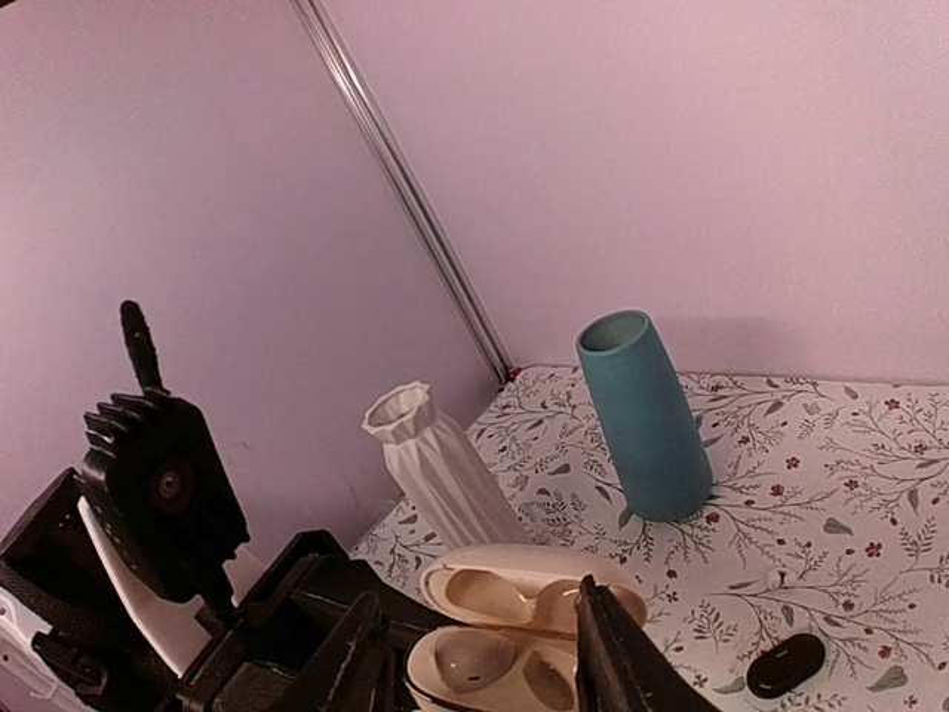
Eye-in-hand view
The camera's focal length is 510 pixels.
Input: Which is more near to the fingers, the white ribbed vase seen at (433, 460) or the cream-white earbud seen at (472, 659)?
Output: cream-white earbud
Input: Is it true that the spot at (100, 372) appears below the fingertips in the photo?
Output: no
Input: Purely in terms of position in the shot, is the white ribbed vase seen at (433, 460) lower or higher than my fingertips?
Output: higher
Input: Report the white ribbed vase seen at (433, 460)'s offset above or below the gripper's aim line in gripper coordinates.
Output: 18.3 cm down
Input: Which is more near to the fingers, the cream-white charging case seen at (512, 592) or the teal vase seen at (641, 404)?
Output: cream-white charging case
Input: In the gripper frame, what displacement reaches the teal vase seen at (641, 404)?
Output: 14.3 cm right, 13.2 cm down and 30.0 cm forward
